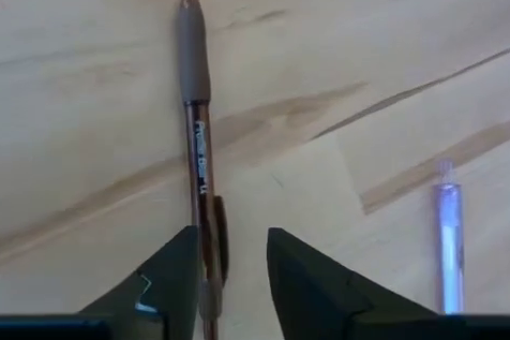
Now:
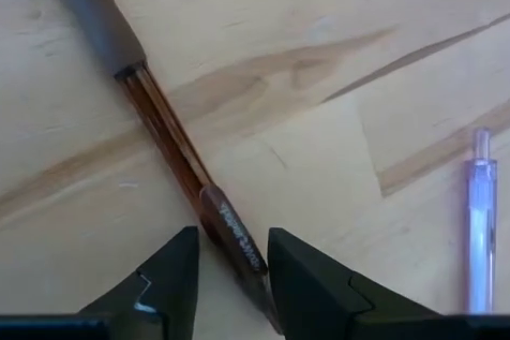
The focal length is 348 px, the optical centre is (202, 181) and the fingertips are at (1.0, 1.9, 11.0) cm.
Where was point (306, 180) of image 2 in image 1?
[300, 199]
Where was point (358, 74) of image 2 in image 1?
[340, 117]
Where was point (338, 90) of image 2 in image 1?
[324, 129]
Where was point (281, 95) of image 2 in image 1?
[280, 134]
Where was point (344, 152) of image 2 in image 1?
[331, 178]
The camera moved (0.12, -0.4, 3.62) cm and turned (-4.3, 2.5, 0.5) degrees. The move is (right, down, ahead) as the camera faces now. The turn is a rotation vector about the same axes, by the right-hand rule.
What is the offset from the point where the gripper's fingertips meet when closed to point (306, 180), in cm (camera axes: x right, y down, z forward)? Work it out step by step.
In image 1: (300, 199)
Lens distortion: small
Without the rotation = (300, 199) rotated by (4.3, -2.5, -0.5) degrees = (284, 172)
Shift in x = 284 - 306 = -22 px
Pixels from centre = 284 - 202 = 82 px
Depth = (focal length * move right - pixels from centre * move ahead) / shift = (348 * 0.12 - 82 * 3.62) / (-22) = (41.76 - 296.84) / (-22) = -255.08 / (-22) = 11.6 cm
Right of the camera = (x - centre x) * depth / focal length = (306 - 202) * 11.6 / 348 = 3.5 cm
Down from the camera = (y - centre y) * depth / focal length = (180 - 181) * 11.6 / 348 = 0.0 cm
Offset = (right, down, depth) - fingertips = (3.5, 0.0, 11.6) - (1.0, 1.9, 11.0) = (2.5, -1.9, 0.6) cm
Between the fingers? maybe
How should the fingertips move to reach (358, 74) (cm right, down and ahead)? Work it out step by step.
In image 1: (340, 117)
Lens distortion: small
Without the rotation = (340, 117) rotated by (4.3, -2.5, -0.5) degrees = (324, 90)
Shift in x = 324 - 358 = -34 px
Pixels from centre = 324 - 202 = 122 px
Depth = (focal length * move right - pixels from centre * move ahead) / shift = (348 * 0.12 - 122 * 3.62) / (-34) = (41.76 - 441.64) / (-34) = -399.88 / (-34) = 11.8 cm
Right of the camera = (x - centre x) * depth / focal length = (358 - 202) * 11.8 / 348 = 5.3 cm
Down from the camera = (y - centre y) * depth / focal length = (74 - 181) * 11.8 / 348 = -3.6 cm
Offset = (right, down, depth) - fingertips = (5.3, -3.6, 11.8) - (1.0, 1.9, 11.0) = (4.3, -5.5, 0.8) cm
Between the fingers? no
